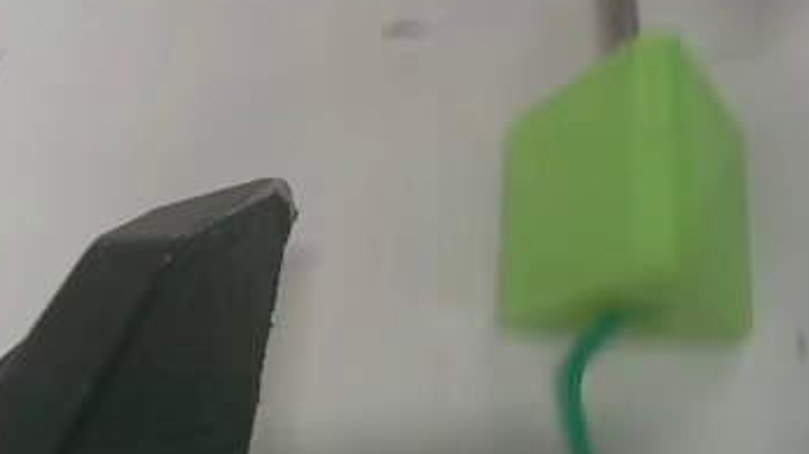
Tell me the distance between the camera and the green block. ~0.099 meters.
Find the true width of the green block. ~0.031 meters.
